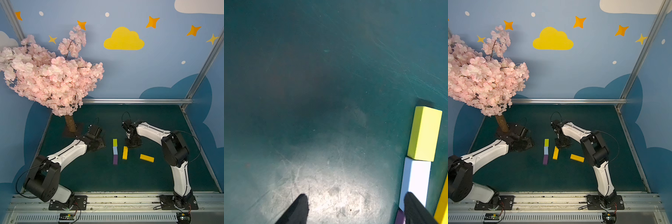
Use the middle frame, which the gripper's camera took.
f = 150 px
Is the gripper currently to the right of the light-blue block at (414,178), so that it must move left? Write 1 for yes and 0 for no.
0
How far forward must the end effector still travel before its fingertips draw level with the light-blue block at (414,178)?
around 5.8 centimeters
